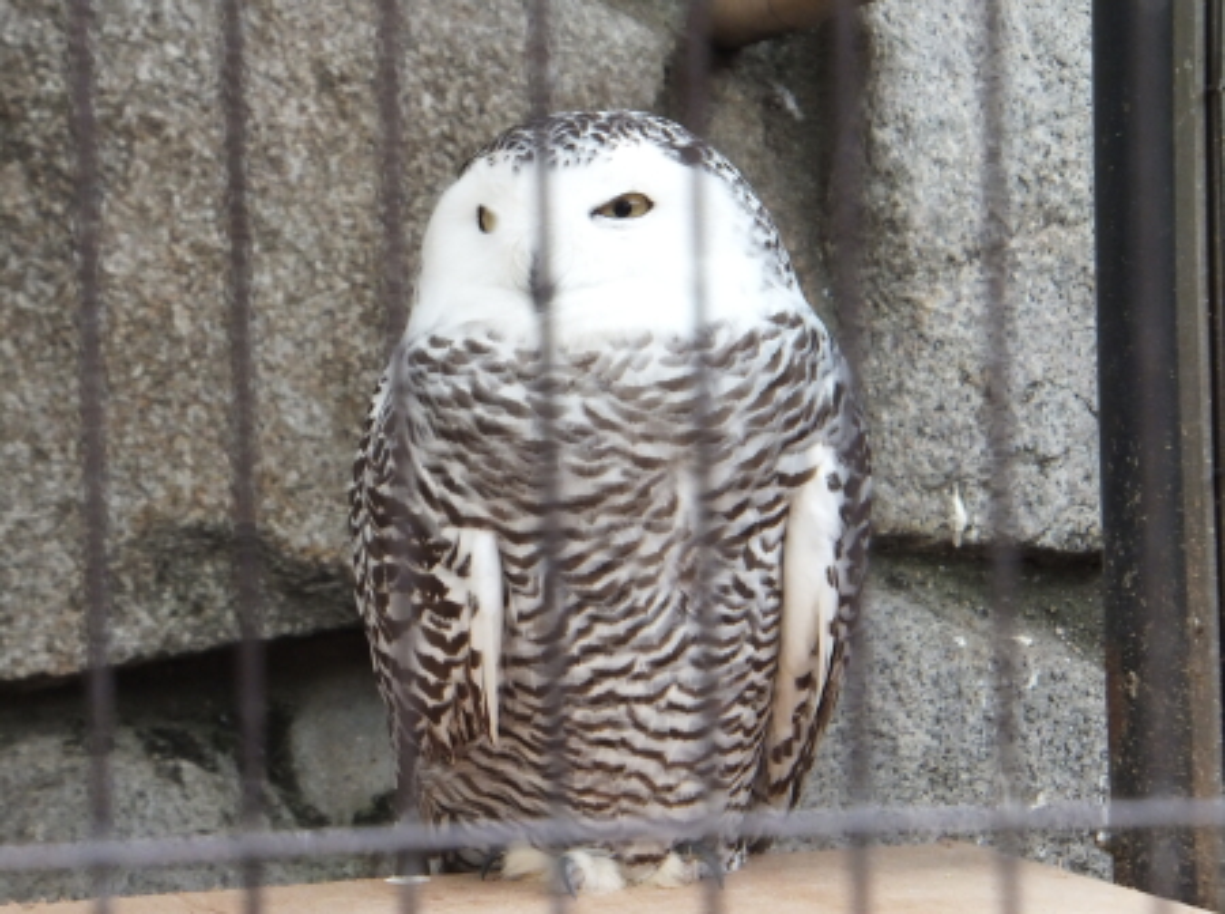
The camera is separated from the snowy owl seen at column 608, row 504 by 143cm.
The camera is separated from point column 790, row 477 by 146cm.
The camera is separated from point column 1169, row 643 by 136cm.
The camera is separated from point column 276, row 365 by 159cm.
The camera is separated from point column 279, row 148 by 159cm.
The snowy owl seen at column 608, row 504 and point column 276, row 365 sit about 28cm from each other.
